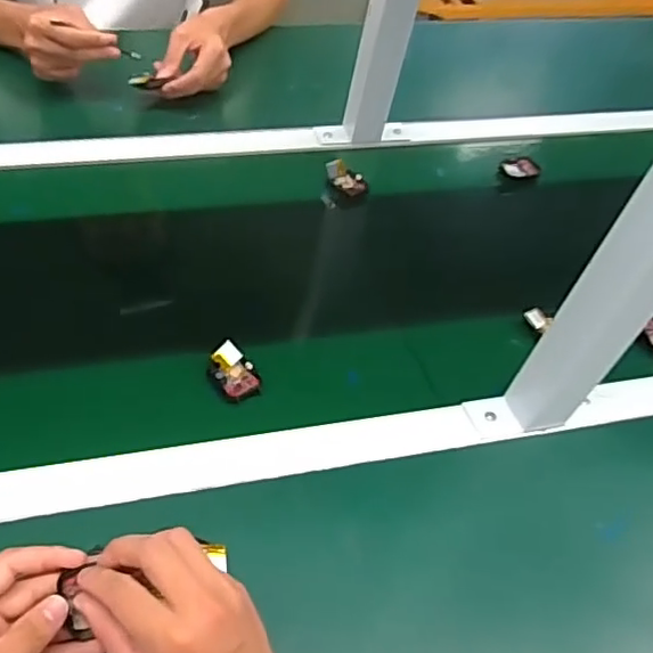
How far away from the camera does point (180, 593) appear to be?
1.088 feet

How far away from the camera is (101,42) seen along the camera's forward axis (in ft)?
2.549

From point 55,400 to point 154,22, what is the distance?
69.3cm

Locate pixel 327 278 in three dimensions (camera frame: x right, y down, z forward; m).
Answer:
(-0.007, -0.065, 0.975)

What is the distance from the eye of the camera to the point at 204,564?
1.160 ft

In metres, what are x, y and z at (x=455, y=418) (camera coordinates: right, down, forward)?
(0.103, 0.081, 0.576)

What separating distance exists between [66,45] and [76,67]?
27 millimetres

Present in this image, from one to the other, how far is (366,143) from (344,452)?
445 mm

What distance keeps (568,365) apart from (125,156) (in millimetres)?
541

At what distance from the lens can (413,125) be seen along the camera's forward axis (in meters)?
0.887

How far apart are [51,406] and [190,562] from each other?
27.1 centimetres

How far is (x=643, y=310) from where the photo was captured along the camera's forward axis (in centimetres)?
48.7

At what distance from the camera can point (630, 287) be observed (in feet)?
1.543

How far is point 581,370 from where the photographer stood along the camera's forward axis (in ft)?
1.722

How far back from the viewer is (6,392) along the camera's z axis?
54.2 cm

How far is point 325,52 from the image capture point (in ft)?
3.203

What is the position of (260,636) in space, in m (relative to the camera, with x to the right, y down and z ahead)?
(-0.039, 0.175, 0.360)

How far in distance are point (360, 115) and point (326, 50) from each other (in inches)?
8.44
